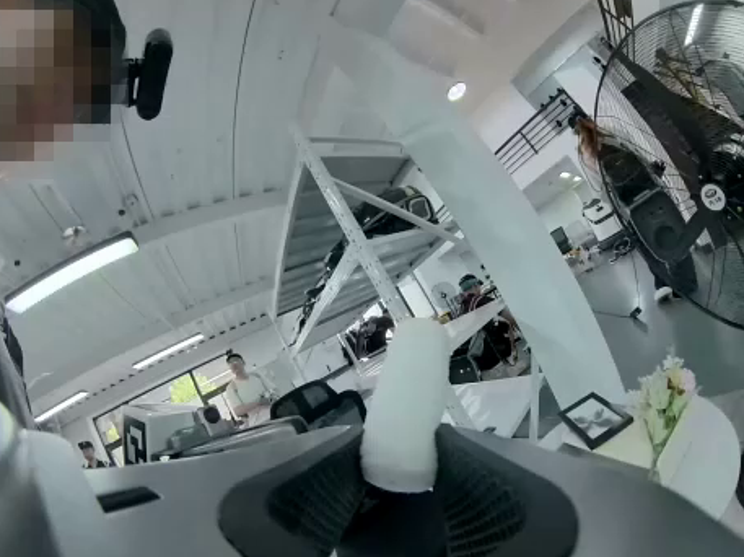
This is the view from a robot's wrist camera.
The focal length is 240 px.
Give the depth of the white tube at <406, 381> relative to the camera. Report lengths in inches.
About 4.3 in.
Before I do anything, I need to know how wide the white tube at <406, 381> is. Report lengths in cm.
About 3.4 cm.
